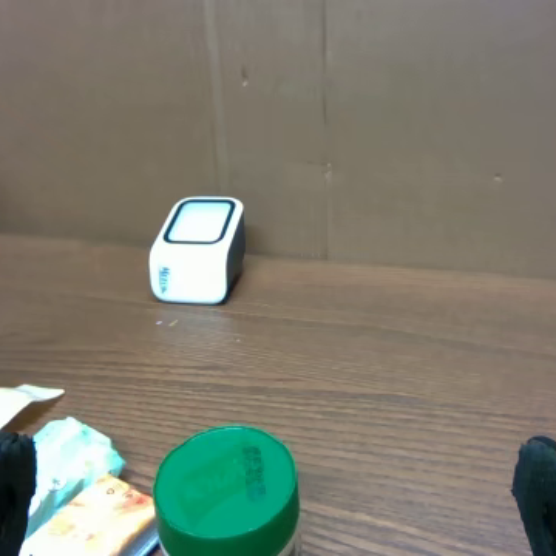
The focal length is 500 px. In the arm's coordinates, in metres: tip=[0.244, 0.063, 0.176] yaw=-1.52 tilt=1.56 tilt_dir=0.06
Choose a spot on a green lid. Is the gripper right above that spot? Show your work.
Green lid: at (226, 494)
Going straight down, the gripper lands: below the picture
Gap right in the picture ≈ -0.029 m
Gap up in the picture ≈ 0.087 m
Picture right, in the arm's axes = (cos(yaw), sin(yaw)) = (cos(-1.52), sin(-1.52)) = (0.051, -0.999)
Picture up, in the arm's axes = (-sin(yaw), cos(yaw)) = (0.999, 0.051)
Move = gap right × picture right + gap up × picture up = -0.029 × (0.051, -0.999) + 0.087 × (0.999, 0.051) = (0.085, 0.033) m
Target = tip + move = (0.244, 0.063) + (0.085, 0.033) = (0.329, 0.096) m
Length of the move = √(0.085² + 0.033²) = 0.091 m
Lined up (within 0.02 m)? 0.091 ≥ 0.02, so no
